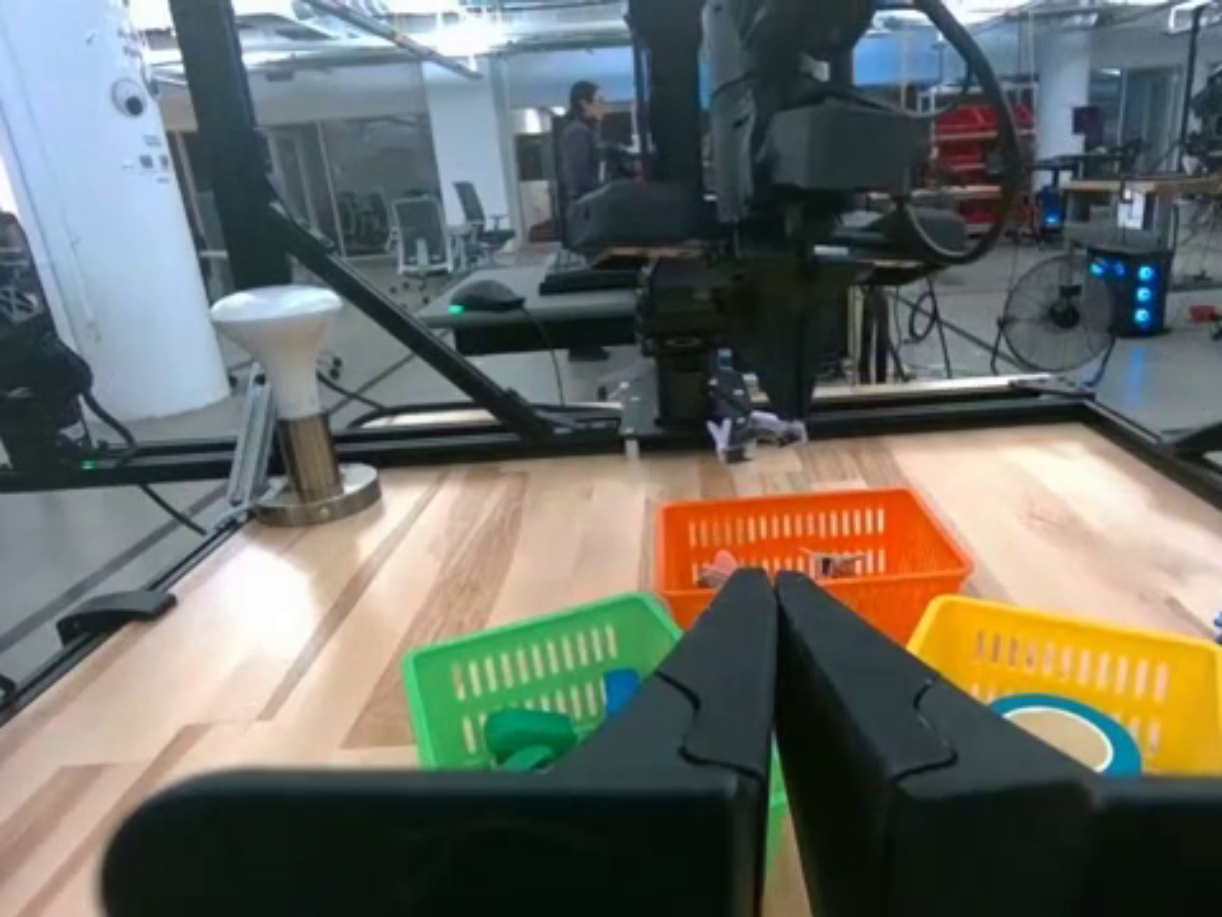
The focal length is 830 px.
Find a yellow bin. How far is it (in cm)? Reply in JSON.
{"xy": [1154, 676], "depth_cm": 32.8}
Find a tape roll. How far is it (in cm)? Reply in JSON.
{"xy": [1062, 722], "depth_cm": 33.0}
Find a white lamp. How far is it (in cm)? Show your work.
Pixel: (271, 319)
Edges: (272, 290), (320, 522)
Span in the image = √((320 - 272)² + (522 - 290)²) = 237 px
Physical span ≈ 18.0 cm
Distance = focal length · physical span / span in the image = 830 · 18.0 / 237 = 63.0 cm
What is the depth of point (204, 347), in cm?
341.2
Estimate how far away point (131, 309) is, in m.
3.240
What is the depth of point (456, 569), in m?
0.553
